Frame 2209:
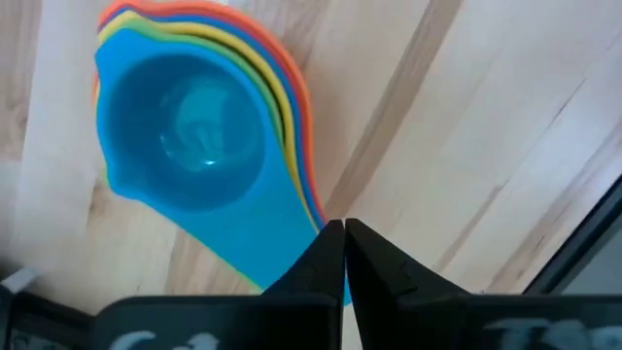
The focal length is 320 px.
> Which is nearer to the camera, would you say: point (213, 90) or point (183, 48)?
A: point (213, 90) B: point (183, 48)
B: point (183, 48)
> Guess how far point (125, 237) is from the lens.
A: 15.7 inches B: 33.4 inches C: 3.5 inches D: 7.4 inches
D: 7.4 inches
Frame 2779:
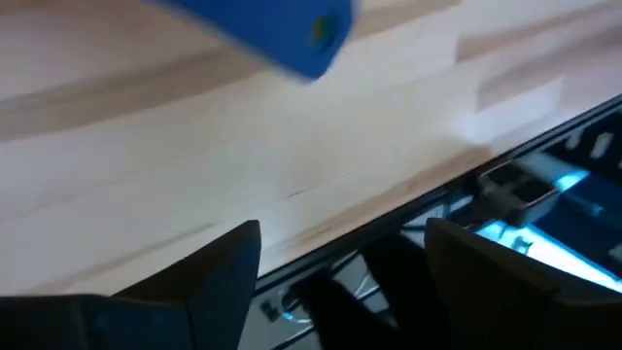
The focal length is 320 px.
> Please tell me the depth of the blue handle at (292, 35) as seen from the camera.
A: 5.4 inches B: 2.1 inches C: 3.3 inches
C: 3.3 inches
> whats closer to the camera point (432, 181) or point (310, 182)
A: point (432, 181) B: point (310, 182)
B: point (310, 182)
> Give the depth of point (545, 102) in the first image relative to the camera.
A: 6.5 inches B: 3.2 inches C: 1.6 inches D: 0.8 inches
A: 6.5 inches
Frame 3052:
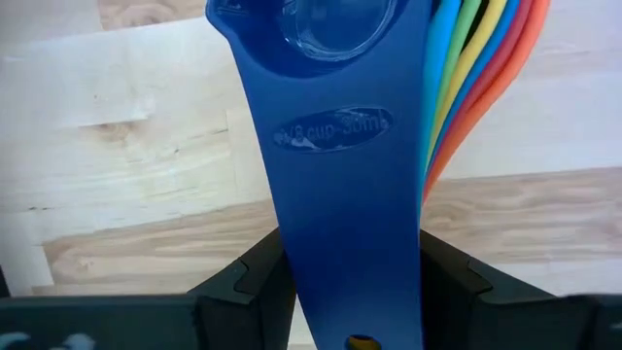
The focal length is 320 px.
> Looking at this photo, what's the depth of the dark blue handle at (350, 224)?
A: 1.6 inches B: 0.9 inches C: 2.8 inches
C: 2.8 inches
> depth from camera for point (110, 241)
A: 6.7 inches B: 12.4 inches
A: 6.7 inches
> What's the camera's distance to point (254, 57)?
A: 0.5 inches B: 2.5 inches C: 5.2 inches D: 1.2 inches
B: 2.5 inches
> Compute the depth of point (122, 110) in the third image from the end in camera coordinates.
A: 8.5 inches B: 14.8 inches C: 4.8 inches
C: 4.8 inches
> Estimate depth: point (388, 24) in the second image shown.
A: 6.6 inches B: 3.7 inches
A: 6.6 inches
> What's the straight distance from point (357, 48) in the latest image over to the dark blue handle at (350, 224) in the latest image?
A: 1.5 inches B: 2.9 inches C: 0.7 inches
A: 1.5 inches
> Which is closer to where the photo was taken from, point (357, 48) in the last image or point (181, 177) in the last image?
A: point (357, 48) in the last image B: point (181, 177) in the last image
A: point (357, 48) in the last image
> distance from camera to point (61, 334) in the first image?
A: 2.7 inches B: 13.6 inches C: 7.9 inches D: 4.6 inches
C: 7.9 inches
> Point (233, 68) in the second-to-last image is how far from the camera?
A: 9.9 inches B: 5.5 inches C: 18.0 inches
B: 5.5 inches
